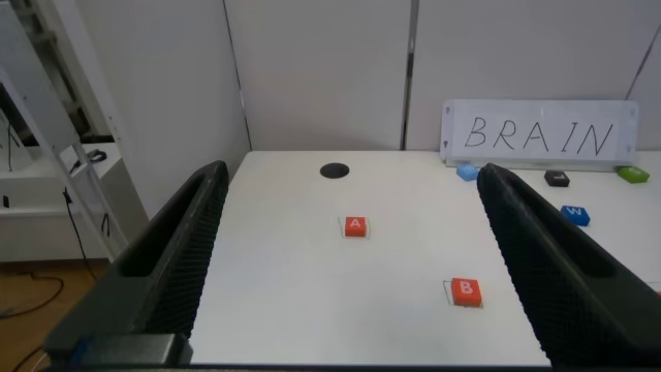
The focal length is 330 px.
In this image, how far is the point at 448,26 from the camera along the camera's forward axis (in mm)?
583

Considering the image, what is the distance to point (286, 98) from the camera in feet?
2.336

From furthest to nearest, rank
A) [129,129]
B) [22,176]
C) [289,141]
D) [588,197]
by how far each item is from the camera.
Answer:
[22,176]
[289,141]
[588,197]
[129,129]

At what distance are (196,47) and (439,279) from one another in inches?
21.26

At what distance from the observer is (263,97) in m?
0.722

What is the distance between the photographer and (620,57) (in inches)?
22.99

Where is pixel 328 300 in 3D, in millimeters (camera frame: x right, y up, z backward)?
(6, -144, -417)

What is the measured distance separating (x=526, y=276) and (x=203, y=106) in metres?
0.627

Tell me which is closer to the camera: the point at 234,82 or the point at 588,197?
the point at 588,197

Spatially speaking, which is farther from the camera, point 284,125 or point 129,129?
point 284,125

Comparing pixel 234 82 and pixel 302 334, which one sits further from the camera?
pixel 234 82

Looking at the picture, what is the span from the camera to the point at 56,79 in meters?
2.159

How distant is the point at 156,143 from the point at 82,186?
83.4 cm

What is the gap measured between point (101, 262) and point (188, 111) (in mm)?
1165

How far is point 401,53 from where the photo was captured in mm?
617

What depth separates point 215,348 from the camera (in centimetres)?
36.9

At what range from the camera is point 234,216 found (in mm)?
565

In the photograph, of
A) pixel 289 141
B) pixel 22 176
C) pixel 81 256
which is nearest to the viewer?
pixel 289 141

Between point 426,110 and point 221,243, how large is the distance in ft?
1.516

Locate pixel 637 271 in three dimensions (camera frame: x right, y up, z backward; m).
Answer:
(0.410, -0.113, -0.432)

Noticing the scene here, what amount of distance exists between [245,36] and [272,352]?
562 mm

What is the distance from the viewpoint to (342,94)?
0.682 meters

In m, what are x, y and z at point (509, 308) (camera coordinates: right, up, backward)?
(0.222, -0.148, -0.396)
